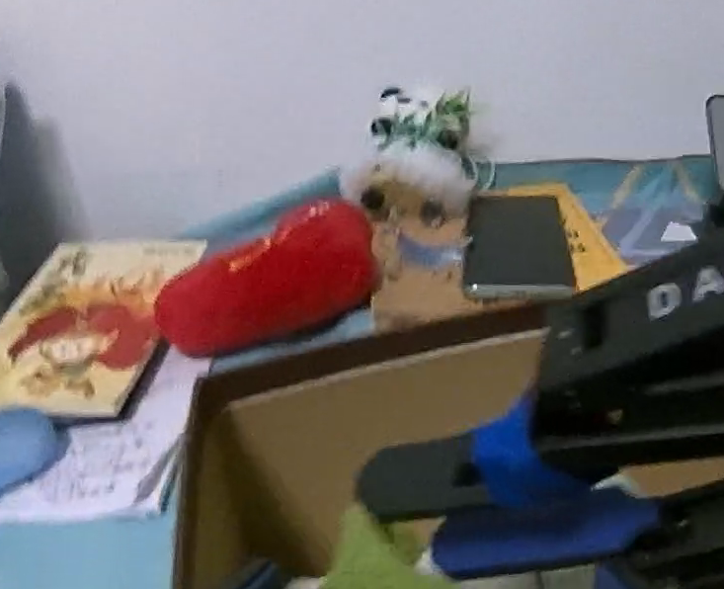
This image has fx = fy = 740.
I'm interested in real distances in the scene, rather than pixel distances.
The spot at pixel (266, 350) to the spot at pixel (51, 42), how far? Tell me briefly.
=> Straight line: 357 millimetres.
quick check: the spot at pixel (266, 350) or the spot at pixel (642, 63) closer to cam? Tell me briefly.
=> The spot at pixel (266, 350), I think.
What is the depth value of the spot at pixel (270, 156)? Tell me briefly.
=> Depth: 628 millimetres.
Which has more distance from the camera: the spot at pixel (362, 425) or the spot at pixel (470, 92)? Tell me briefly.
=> The spot at pixel (470, 92), by depth.
